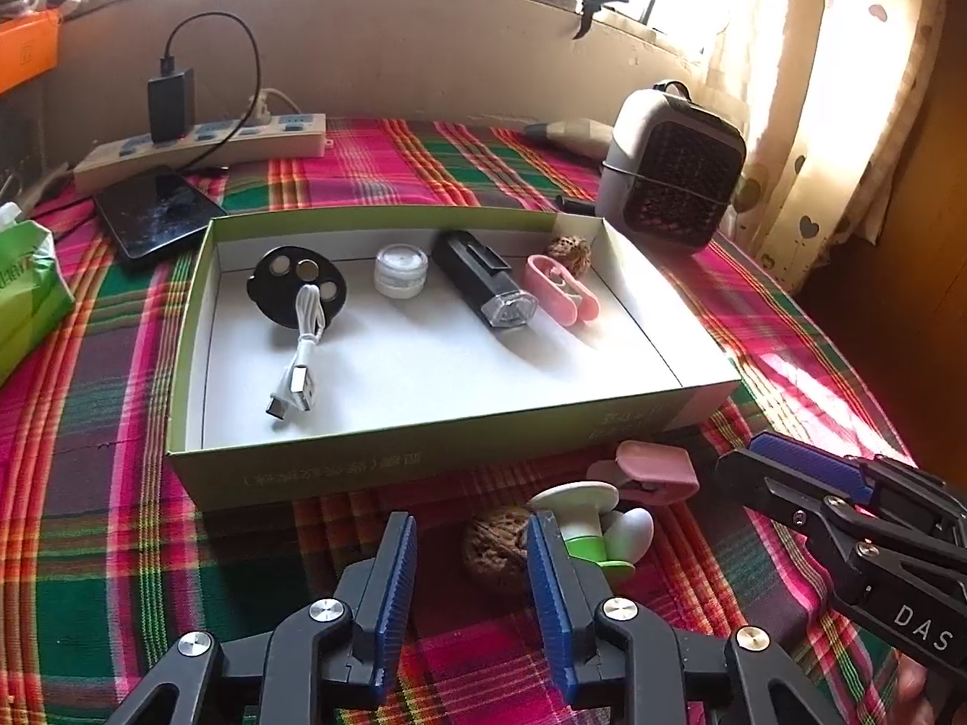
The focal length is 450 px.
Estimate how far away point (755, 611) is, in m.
0.152
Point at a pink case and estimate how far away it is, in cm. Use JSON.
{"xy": [659, 470], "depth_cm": 16.2}
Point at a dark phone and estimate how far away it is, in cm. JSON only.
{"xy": [157, 213], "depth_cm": 22.9}
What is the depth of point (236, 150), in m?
0.302
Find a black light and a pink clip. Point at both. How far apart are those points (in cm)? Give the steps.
Black light: at (486, 278), depth: about 21.8 cm
Pink clip: at (562, 289), depth: about 24.1 cm
Difference across the image: about 4.4 cm
Depth difference = 24.1 - 21.8 = 2.3 cm
Total distance = sqrt(difference across the image^2 + depth difference^2) = sqrt(4.4^2 + 2.3^2) = 5.0 cm
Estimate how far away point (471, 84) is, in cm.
46.8
